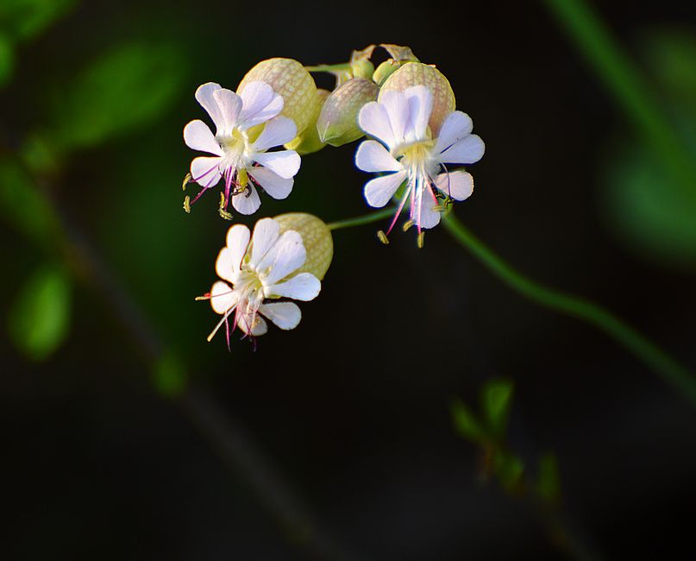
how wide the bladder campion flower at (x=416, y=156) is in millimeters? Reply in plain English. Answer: About 19 mm.
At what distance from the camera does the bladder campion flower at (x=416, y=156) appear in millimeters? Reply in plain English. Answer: Its depth is about 136 mm.
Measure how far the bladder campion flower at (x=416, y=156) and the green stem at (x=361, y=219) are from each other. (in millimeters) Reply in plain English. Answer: The distance is about 13 mm.
